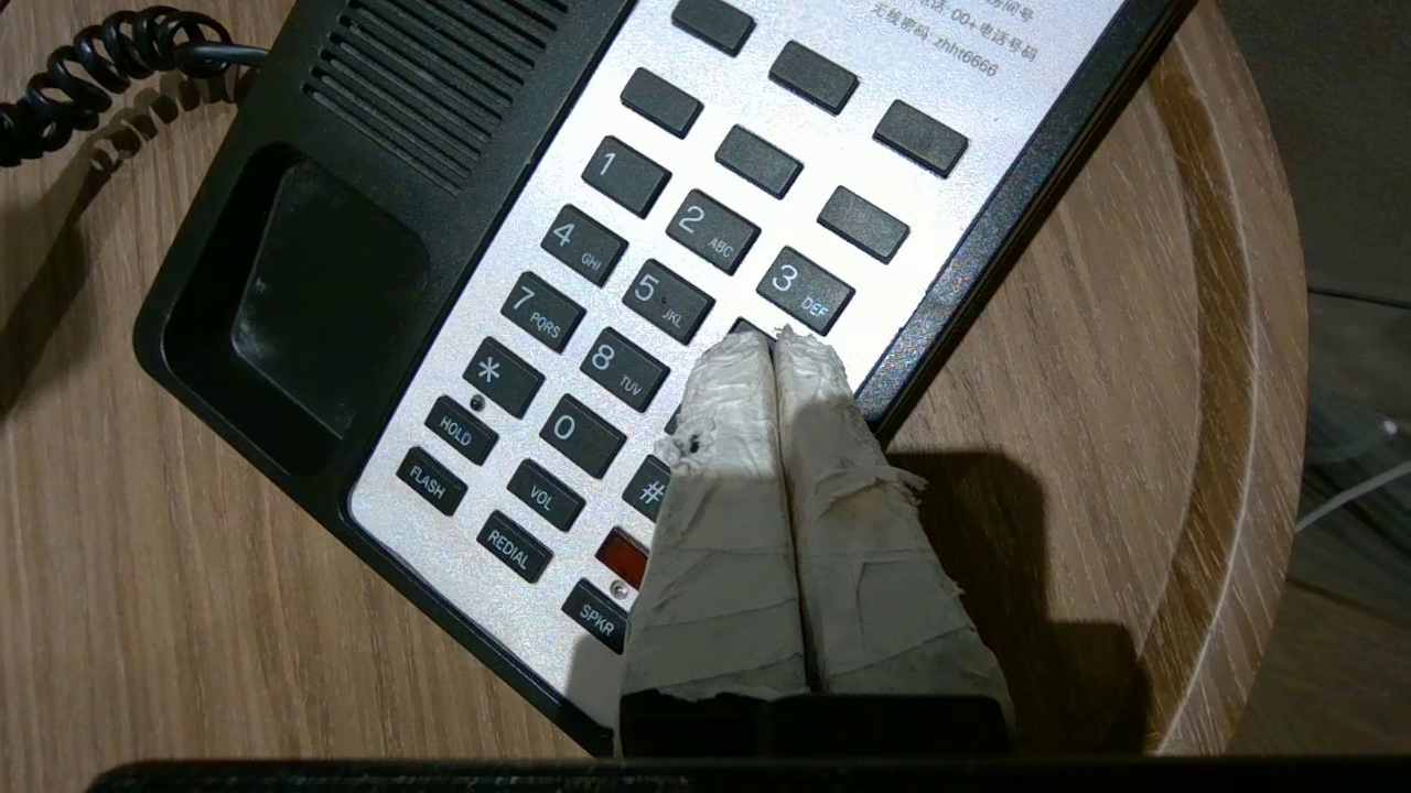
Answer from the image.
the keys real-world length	1.4 cm.
